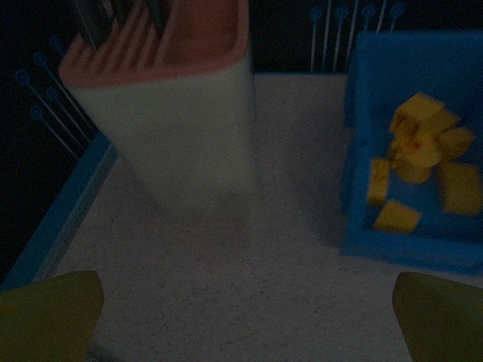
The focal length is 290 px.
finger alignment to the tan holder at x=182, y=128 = Left by 4.8 cm, up by 0.8 cm
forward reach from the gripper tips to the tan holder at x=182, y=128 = 14.2 cm
